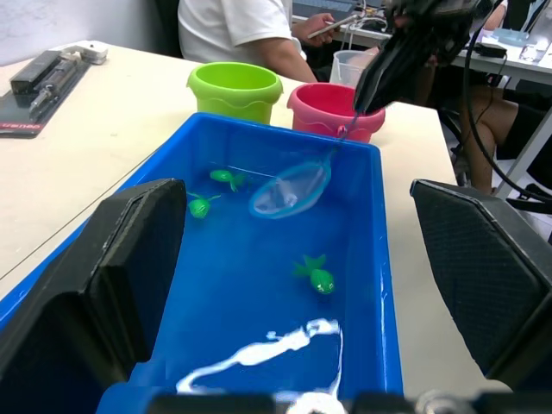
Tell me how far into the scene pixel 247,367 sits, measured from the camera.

0.213 meters.

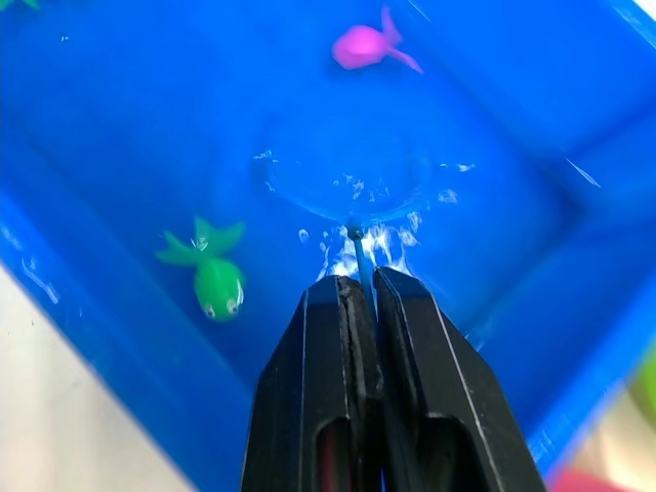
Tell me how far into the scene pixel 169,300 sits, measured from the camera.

0.152 meters.

